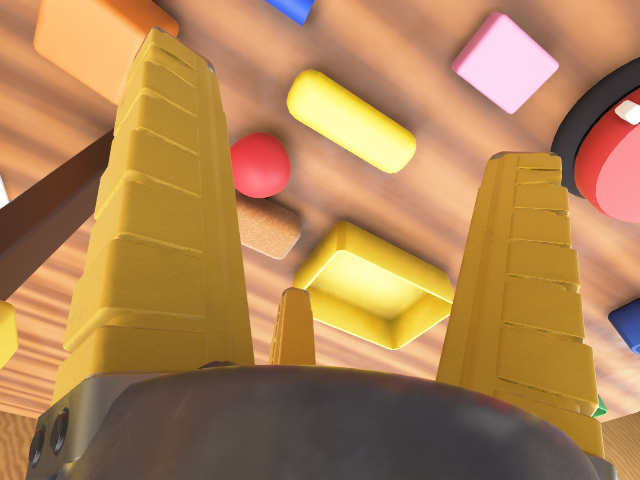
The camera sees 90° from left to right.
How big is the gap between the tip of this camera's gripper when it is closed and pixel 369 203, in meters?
0.159

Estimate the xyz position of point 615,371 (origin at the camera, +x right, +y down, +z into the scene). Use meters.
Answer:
(0.414, 0.184, 0.448)

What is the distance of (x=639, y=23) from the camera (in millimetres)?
193

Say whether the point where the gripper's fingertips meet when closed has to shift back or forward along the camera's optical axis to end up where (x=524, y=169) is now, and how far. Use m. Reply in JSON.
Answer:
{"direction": "back", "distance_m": 0.032}

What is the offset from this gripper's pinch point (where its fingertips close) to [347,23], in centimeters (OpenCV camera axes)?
(1.2, -11.8, 6.6)

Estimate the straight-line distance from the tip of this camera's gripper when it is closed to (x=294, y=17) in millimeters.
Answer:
128

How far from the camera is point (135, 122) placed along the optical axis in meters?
0.065

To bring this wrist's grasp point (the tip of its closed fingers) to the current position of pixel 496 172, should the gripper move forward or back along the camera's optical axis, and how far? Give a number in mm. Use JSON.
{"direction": "back", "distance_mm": 27}

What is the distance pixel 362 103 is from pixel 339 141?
0.029 m

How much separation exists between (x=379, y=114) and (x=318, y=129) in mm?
43

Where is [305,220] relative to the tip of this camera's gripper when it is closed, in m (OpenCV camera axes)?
(-0.019, 0.000, 0.170)

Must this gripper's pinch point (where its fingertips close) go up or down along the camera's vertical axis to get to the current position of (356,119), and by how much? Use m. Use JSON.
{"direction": "up", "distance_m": 0.063}

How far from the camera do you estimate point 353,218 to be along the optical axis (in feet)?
0.983

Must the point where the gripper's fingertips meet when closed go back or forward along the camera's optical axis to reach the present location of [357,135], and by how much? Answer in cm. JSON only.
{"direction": "forward", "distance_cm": 8.6}

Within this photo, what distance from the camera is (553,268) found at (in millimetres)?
73

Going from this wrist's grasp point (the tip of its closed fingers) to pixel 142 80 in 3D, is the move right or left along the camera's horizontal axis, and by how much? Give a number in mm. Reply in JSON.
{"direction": "left", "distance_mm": 45}

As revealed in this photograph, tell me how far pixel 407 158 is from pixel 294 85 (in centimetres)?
9.3

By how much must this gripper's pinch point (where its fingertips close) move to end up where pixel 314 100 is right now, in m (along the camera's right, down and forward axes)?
(-0.009, -0.072, 0.073)

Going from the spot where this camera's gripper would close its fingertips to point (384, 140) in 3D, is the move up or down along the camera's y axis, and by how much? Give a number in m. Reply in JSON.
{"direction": "up", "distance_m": 0.051}

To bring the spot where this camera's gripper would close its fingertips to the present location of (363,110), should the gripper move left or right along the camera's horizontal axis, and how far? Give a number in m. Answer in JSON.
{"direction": "right", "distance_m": 0.024}
